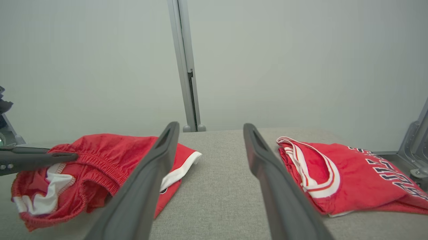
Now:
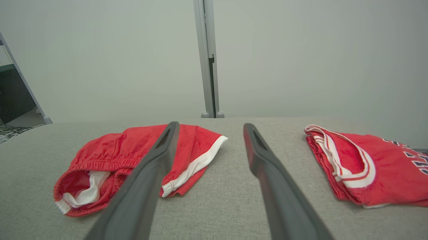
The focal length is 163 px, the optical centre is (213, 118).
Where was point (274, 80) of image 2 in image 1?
[251, 93]
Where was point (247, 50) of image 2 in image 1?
[224, 65]
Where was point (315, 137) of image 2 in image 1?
[285, 148]
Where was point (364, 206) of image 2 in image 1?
[330, 215]
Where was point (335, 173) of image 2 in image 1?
[302, 184]
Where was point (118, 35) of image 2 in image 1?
[94, 51]
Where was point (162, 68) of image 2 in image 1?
[140, 83]
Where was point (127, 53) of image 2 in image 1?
[104, 68]
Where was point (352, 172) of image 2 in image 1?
[318, 182]
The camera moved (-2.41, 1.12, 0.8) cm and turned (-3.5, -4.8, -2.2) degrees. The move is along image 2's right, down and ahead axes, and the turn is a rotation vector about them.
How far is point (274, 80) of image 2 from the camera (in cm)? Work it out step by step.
Match in image 1: (251, 93)
Lens distortion: small
Without the rotation = (251, 93) rotated by (3.5, 4.8, 2.2) degrees = (267, 84)
Shift in x = 267 - 274 = -7 px, too small to triangulate
Depth: about 65.2 cm
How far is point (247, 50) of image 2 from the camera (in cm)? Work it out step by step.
Match in image 1: (224, 65)
Lens distortion: small
Without the rotation = (224, 65) rotated by (3.5, 4.8, 2.2) degrees = (241, 54)
Shift in x = 241 - 247 = -6 px, too small to triangulate
Depth: about 61.4 cm
